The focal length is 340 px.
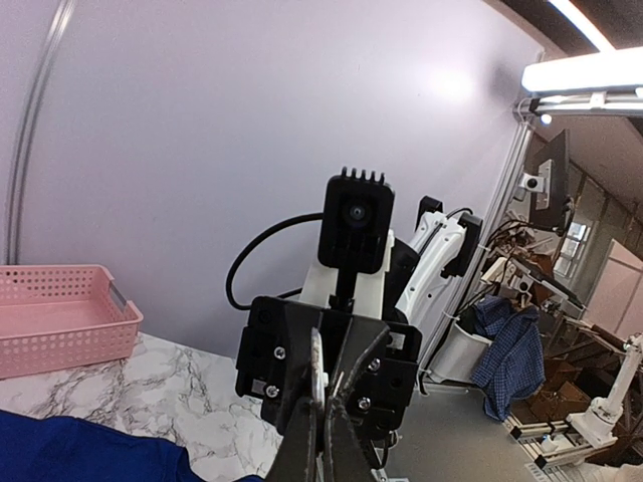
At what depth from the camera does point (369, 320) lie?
17.1 centimetres

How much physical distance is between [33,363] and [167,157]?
43.1 cm

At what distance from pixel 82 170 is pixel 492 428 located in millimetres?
1084

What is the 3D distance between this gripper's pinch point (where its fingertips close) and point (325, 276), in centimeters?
11.2

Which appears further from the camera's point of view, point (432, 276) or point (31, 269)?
point (31, 269)

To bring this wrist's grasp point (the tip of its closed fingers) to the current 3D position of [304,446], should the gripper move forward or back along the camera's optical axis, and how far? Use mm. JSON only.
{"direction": "back", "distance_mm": 22}

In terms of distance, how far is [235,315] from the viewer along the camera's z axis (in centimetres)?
69.5

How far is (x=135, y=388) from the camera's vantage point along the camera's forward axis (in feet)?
1.48

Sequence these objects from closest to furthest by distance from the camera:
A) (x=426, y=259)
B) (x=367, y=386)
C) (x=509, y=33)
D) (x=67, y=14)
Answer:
(x=367, y=386) < (x=426, y=259) < (x=67, y=14) < (x=509, y=33)

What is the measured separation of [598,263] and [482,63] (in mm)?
4244

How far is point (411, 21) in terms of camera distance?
59.5cm

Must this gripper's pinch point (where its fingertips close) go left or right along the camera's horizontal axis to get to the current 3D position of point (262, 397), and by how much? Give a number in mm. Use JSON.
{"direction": "left", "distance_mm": 33}

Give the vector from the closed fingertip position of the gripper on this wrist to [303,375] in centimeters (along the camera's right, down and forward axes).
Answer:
(-0.6, 0.0, 2.9)

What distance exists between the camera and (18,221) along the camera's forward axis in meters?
0.56

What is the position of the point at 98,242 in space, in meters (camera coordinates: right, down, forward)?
(-0.453, 0.016, 0.610)

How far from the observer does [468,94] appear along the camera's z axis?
654mm

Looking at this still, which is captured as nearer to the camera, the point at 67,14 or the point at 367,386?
the point at 367,386

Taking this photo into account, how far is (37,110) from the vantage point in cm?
51.4

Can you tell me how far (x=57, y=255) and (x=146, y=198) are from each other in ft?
0.85

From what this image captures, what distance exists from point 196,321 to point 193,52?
0.54 m

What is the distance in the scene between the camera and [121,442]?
0.34m

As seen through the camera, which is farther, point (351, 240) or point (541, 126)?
point (541, 126)

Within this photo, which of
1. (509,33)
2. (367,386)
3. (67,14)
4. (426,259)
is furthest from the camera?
(509,33)

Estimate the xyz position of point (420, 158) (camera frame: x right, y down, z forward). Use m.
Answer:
(0.211, -0.158, 0.673)

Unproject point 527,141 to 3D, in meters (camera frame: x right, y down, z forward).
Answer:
(0.493, -0.220, 0.681)

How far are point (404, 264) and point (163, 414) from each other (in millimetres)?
416

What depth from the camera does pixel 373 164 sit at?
26.07 inches
